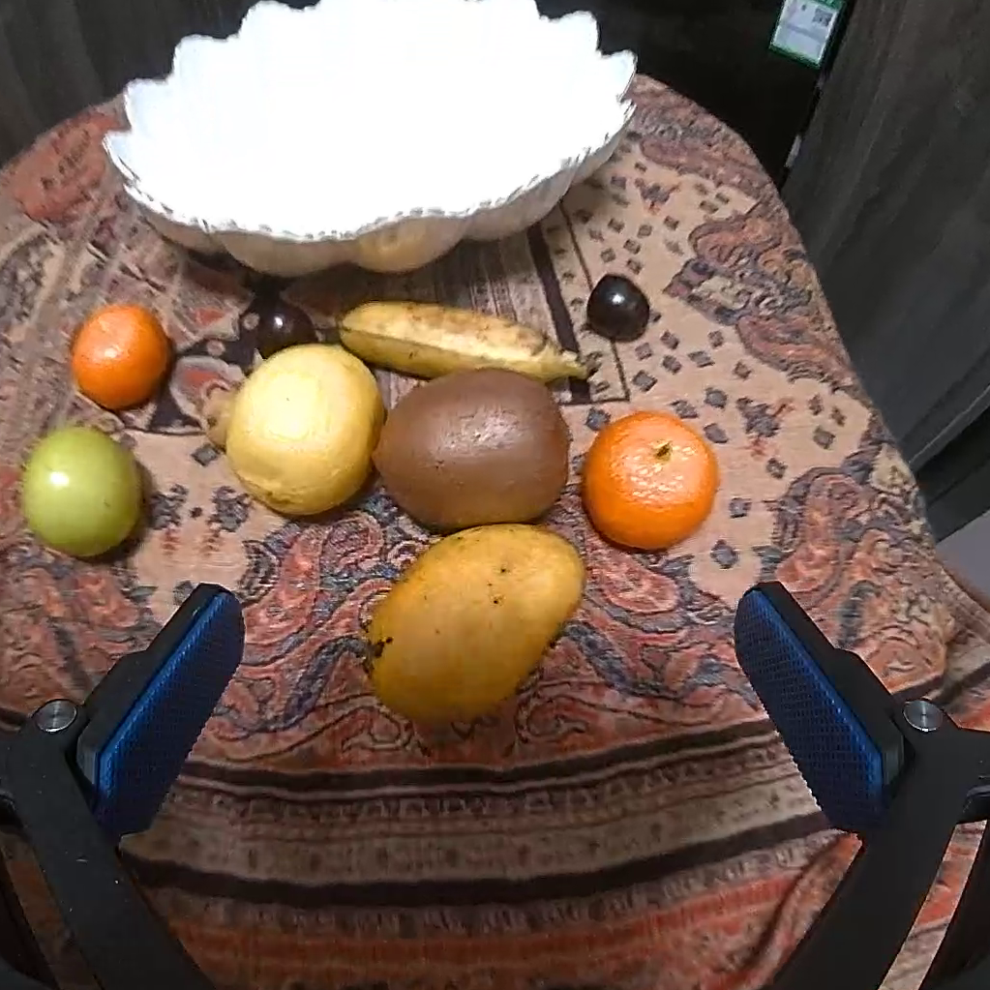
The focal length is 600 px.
If the camera stays put, does the yellow lemon need to go right or left to end up horizontally centred?
right

quick depth q: does the mango need to go farther from the cam or closer to the cam to get to the white scalloped bowl near [373, 134]?
farther

The yellow lemon is fixed in place; which horizontal direction should the mango be shifted to reach it?
left

Is the brown kiwi wider than 0.03 m across?
yep

If the gripper picked up the white scalloped bowl near [373, 134], would it bring it closer to the camera or farther from the camera to place it at the green apple?
closer

In which horizontal direction must the green apple be translated to be centred in the frame?
right

Would a finger opening of 0.043 m be too small for the yellow lemon?
yep

If the white scalloped bowl near [373, 134] stays put, does the yellow lemon need a nudge closer to the camera or farther from the camera to meet it?
farther

